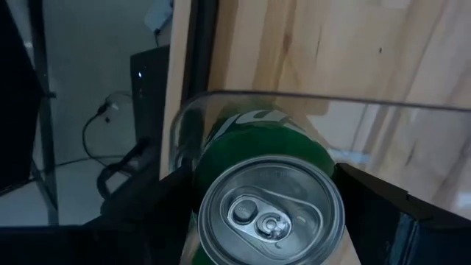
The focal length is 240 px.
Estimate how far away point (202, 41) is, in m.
0.209
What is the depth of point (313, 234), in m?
0.087
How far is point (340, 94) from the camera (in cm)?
21.7
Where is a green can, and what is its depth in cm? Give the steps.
Location: (268, 207)
Edge pixels: (195, 183), (333, 183)
Span in the image = 333 - 195 = 138 px
True span ≈ 5.1 cm
Distance = focal length · true span / span in the image = 240 · 5.1 / 138 = 8.9 cm
